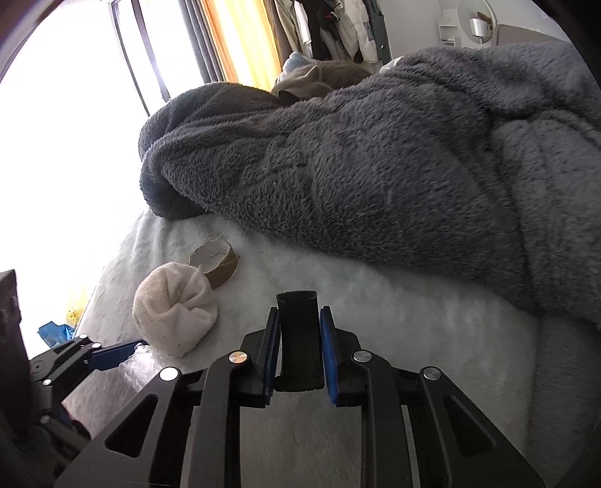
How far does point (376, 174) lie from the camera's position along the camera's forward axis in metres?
0.148

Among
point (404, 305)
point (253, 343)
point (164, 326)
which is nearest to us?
point (253, 343)

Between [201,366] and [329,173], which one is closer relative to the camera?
[201,366]

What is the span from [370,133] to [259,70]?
71.41 inches

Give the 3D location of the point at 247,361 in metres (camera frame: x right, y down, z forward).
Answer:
(-0.019, 0.039, 0.075)

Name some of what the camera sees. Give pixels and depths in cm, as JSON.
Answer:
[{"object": "cardboard tape core", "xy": [216, 262], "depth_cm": 20.3}]

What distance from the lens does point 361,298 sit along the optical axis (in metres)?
0.162

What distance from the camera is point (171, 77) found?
1432 mm

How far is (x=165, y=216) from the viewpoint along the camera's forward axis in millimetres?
298

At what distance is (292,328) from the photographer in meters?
0.109

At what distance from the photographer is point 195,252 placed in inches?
8.40

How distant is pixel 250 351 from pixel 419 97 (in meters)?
0.243

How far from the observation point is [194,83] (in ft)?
5.107

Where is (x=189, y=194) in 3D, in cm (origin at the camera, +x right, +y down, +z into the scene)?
(-11.9, -6.3, 22.2)

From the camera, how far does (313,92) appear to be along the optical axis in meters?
0.327

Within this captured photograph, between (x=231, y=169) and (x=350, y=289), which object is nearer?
(x=350, y=289)

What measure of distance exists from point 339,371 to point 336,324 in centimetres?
7.8

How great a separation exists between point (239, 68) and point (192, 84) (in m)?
0.638
